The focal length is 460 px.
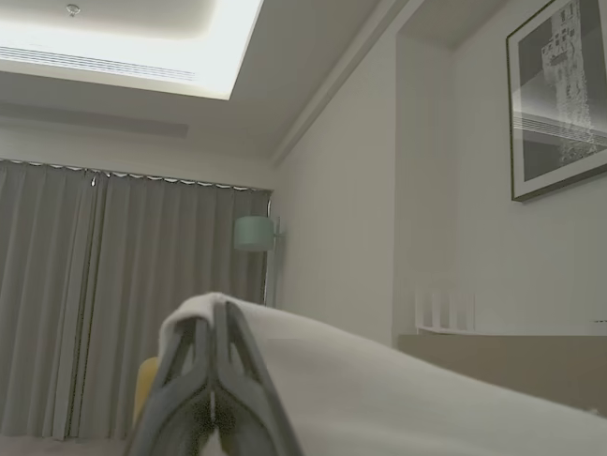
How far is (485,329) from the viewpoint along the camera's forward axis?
5.857 ft

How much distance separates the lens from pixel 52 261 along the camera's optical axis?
3.19 metres

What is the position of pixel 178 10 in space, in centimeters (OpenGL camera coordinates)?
(-67.9, 118.1, -252.0)

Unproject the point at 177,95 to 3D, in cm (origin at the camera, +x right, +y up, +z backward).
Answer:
(-83.4, 88.3, -303.8)

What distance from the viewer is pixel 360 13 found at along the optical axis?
2384 millimetres

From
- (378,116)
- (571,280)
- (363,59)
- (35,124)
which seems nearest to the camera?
(571,280)

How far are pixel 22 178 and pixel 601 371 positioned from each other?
3.63 metres

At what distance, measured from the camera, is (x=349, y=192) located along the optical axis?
241.2 cm

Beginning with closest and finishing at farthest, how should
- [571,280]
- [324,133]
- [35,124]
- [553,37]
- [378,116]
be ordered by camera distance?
1. [571,280]
2. [553,37]
3. [378,116]
4. [324,133]
5. [35,124]

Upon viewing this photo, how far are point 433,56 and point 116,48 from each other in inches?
72.08

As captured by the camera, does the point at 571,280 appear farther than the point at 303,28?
No

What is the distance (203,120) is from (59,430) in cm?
247.5

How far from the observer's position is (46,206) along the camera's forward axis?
3274mm

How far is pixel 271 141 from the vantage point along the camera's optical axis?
367.9 cm

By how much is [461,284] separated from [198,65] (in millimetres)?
2062

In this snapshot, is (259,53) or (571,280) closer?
(571,280)

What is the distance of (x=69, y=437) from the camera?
289.5cm

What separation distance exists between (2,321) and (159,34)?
227.4 cm

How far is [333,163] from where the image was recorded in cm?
266.9

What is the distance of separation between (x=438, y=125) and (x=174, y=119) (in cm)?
198.7

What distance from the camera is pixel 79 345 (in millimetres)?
3100

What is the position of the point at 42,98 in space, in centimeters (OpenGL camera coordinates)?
(-183.5, 93.5, -305.2)
